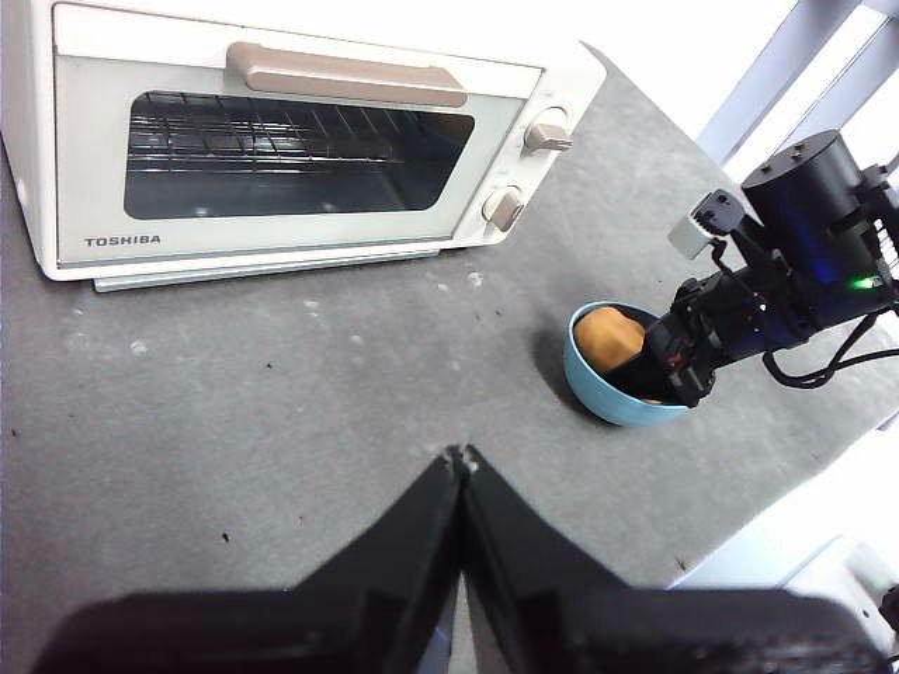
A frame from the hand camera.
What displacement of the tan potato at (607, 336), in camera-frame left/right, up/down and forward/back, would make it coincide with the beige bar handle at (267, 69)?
8.3 in to the left, 5.0 in up, 8.1 in back

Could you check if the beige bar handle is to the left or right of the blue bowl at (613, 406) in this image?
Left

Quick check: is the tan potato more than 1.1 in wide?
Yes

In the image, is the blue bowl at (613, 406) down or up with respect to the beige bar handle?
Down

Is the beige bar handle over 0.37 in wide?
Yes

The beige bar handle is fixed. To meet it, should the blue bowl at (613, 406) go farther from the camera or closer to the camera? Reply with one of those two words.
Closer

